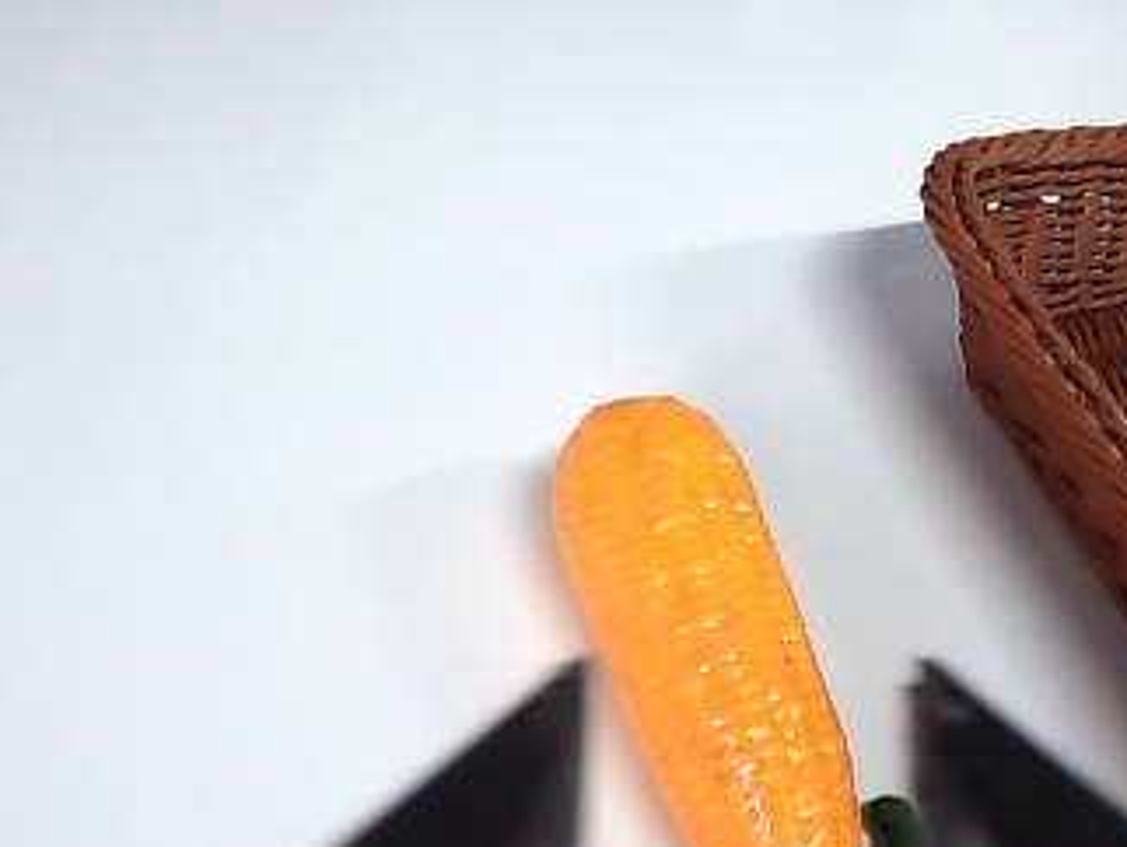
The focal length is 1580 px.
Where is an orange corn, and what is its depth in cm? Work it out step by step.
Position in the image: (659, 516)
Edge pixels: (627, 711), (807, 644)
Apparent span = sqrt((807 - 627)^2 + (711 - 644)^2) = 192 px
Physical span ≈ 4.3 cm
Distance = focal length * physical span / apparent span = 1580 * 4.3 / 192 = 35.4 cm
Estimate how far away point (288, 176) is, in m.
0.460
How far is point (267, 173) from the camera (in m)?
0.459
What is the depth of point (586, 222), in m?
0.487
